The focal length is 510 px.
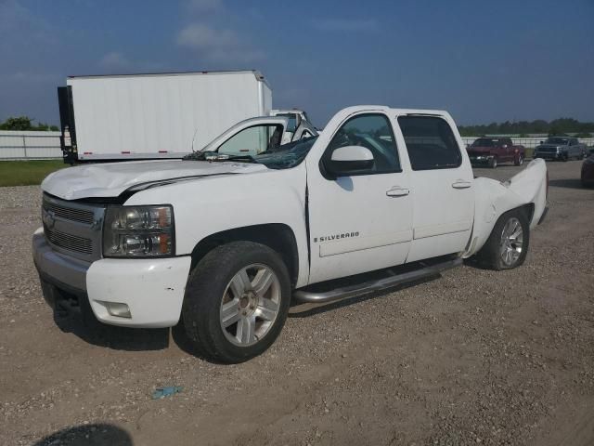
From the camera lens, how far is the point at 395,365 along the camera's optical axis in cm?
356

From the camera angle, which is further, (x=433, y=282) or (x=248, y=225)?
(x=433, y=282)

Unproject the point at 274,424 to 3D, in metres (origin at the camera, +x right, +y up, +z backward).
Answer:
(-0.13, -1.13, -2.85)

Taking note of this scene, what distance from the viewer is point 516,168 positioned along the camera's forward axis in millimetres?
26734

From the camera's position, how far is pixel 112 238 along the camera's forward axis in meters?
3.14

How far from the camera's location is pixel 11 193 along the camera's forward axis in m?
13.9

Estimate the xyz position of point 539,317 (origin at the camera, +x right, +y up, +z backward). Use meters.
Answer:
(2.16, -0.84, -4.49)

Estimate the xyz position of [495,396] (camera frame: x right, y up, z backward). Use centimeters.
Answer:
(123, -108, -314)

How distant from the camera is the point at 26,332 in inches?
160

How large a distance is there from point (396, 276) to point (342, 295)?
0.75 metres

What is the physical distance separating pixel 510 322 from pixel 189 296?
278 centimetres

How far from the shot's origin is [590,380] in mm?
3354

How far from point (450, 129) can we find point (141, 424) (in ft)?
13.2

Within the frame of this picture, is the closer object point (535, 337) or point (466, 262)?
point (535, 337)

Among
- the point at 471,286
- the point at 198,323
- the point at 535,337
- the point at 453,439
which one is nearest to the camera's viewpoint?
the point at 453,439

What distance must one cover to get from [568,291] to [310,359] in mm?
3153

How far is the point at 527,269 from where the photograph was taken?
604 cm

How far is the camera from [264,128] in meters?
7.87

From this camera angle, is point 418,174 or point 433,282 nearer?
point 418,174

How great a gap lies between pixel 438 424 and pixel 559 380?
1.07 metres

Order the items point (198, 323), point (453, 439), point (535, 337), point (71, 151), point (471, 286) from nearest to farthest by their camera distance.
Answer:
point (453, 439)
point (198, 323)
point (535, 337)
point (471, 286)
point (71, 151)

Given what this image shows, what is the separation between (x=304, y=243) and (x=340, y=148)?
809 millimetres

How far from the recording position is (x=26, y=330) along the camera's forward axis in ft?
13.4
